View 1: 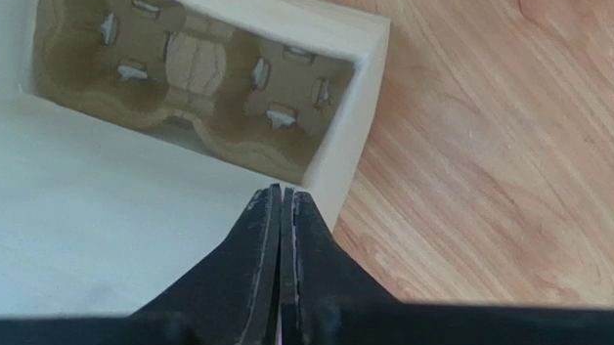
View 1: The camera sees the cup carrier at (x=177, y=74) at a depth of forty-one centimetres.
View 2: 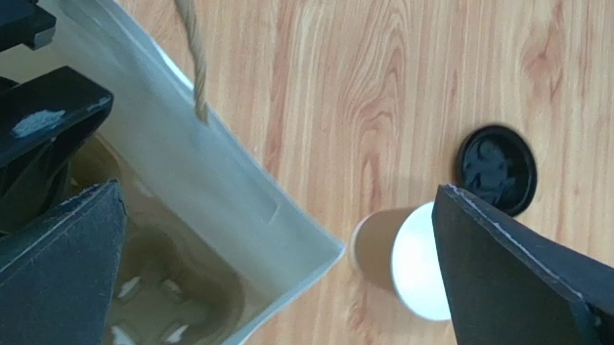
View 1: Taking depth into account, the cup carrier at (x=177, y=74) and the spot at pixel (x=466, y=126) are nineteen centimetres apart.
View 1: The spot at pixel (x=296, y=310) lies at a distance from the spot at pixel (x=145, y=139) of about thirty-five centimetres.
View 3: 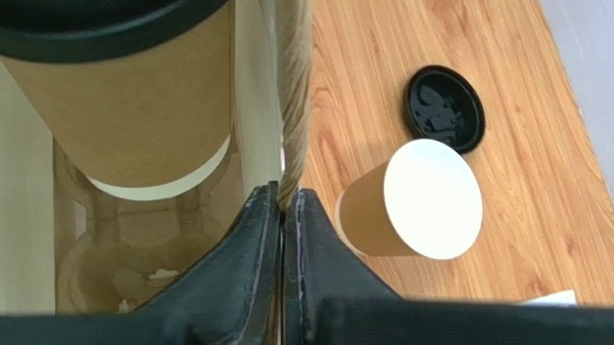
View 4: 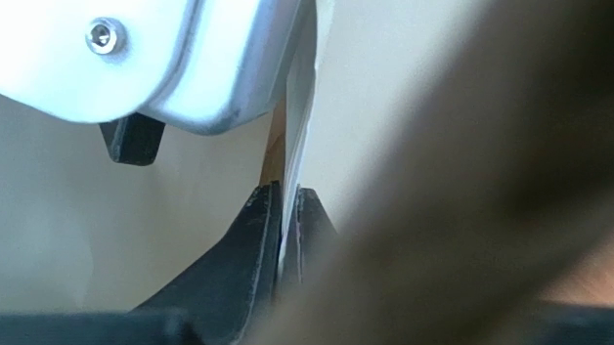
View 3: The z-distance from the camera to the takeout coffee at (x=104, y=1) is fifteen centimetres.
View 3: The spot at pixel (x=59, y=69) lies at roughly seventeen centimetres from the camera.
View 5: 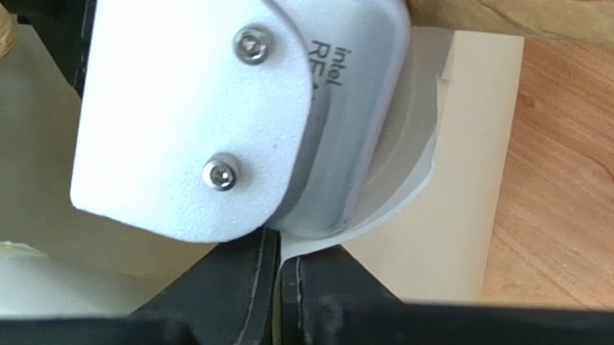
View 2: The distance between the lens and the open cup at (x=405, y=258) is forty-seven centimetres.
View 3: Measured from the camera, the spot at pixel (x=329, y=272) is ten centimetres away.
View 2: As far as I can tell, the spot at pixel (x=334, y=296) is fifty-five centimetres from the camera.
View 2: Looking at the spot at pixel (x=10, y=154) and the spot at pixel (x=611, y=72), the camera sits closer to the spot at pixel (x=10, y=154).
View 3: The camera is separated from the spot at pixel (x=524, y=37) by seventy-one centimetres.
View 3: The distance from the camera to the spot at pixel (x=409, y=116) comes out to fifty-eight centimetres.
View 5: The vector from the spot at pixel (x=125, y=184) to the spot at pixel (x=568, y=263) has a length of twenty-eight centimetres.
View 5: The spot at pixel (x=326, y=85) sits nine centimetres from the camera.
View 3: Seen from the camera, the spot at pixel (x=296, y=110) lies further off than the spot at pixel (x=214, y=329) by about five centimetres.
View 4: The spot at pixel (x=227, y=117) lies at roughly ten centimetres from the camera.
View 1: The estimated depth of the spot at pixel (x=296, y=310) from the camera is eight centimetres.
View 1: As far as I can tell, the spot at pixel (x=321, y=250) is ten centimetres from the camera.
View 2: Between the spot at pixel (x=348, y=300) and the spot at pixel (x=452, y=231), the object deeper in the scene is the spot at pixel (x=348, y=300).
